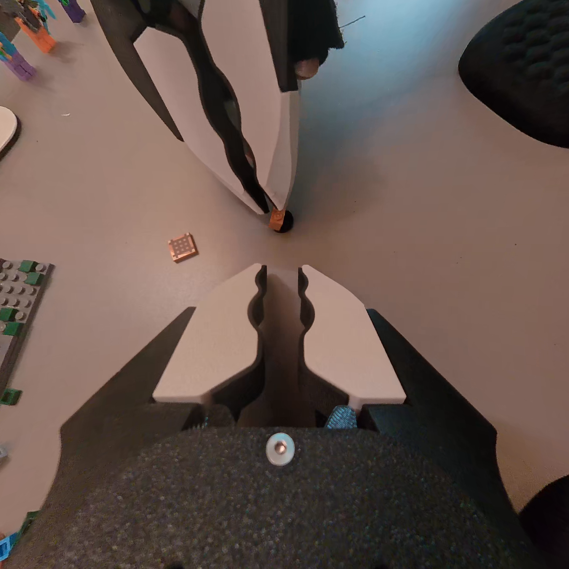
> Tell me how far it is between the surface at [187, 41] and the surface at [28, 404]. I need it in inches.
About 8.1 in.
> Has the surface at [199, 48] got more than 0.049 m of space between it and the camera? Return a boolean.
True
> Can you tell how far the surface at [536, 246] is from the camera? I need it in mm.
About 145 mm.
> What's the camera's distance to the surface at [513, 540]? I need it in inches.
About 1.6 in.
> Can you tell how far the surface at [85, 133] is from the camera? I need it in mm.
About 197 mm.
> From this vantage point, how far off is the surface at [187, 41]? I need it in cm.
About 9.9 cm.
